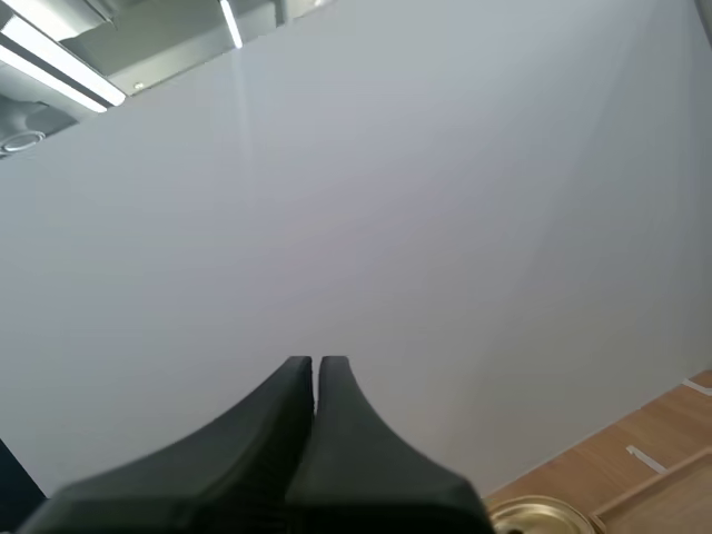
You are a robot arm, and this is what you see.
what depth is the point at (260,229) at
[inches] 23.9
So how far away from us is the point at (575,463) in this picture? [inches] 26.7
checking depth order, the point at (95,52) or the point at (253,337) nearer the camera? point at (253,337)
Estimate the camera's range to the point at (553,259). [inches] 26.4
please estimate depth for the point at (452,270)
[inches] 25.6
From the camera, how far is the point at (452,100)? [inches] 24.3
